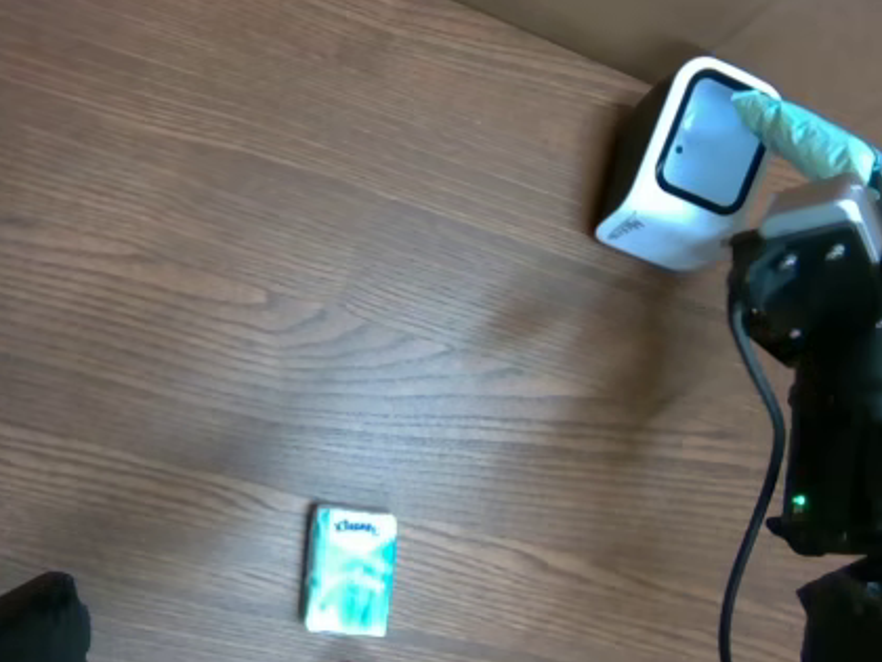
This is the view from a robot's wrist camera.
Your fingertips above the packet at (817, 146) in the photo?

No.

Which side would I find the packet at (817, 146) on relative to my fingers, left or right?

Right.

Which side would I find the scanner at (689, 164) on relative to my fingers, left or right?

Right.

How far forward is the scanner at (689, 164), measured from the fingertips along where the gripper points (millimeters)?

405 mm.

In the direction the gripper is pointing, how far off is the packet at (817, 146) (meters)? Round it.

0.34 m.

